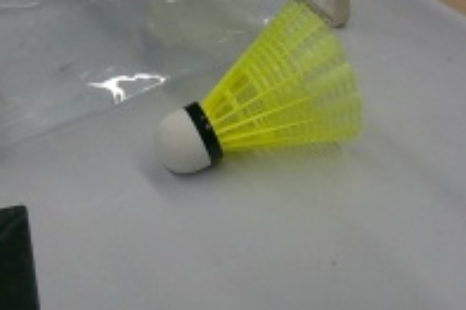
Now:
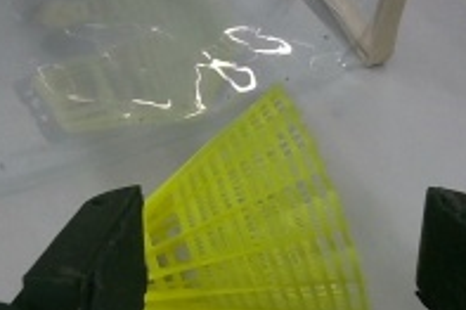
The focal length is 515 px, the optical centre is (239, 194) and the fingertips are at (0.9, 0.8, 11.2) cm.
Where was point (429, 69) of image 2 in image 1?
[376, 25]
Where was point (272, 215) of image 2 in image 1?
[313, 79]
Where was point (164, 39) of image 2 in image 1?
[194, 23]
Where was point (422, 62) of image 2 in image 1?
[370, 22]
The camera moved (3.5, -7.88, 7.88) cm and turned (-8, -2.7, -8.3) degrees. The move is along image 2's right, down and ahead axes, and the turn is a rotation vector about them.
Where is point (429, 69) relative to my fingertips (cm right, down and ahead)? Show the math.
Same point in image 1: (376, 25)
Lens distortion: small
With the camera's turn undone = (376, 25) rotated by (8, 2.7, 8.3) degrees = (441, -37)
Disparity in y = -37 − 69 = -106 px
Pixels from centre = -37 − 194 = -231 px
Depth = (focal length × move down − pixels from centre × move ahead) / disparity = (515 × (-7.88) − (-231) × 7.88) / (-106) = (-4058.2 − (-1820.28)) / (-106) = -2237.92 / (-106) = 21.1 cm
Right of the camera = (x − centre x) × depth / focal length = (429 − 239) × 21.1 / 515 = 7.8 cm
Down from the camera = (y − centre y) × depth / focal length = (69 − 194) × 21.1 / 515 = -5.1 cm
Offset = (right, down, depth) − fingertips = (7.8, -5.1, 21.1) − (0.9, 0.8, 11.2) = (6.9, -5.9, 9.9) cm
Between the fingers? no
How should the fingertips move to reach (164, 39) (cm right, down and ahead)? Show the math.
Same point in image 1: (194, 23)
Lens distortion: small
With the camera's turn undone = (194, 23) rotated by (8, 2.7, 8.3) degrees = (248, -64)
Disparity in y = -64 − 39 = -103 px
Pixels from centre = -64 − 194 = -258 px
Depth = (focal length × move down − pixels from centre × move ahead) / disparity = (515 × (-7.88) − (-258) × 7.88) / (-103) = (-4058.2 − (-2033.04)) / (-103) = -2025.16 / (-103) = 19.7 cm
Right of the camera = (x − centre x) × depth / focal length = (164 − 239) × 19.7 / 515 = -2.9 cm
Down from the camera = (y − centre y) × depth / focal length = (39 − 194) × 19.7 / 515 = -5.9 cm
Offset = (right, down, depth) − fingertips = (-2.9, -5.9, 19.7) − (0.9, 0.8, 11.2) = (-3.8, -6.7, 8.5) cm
Between the fingers? no
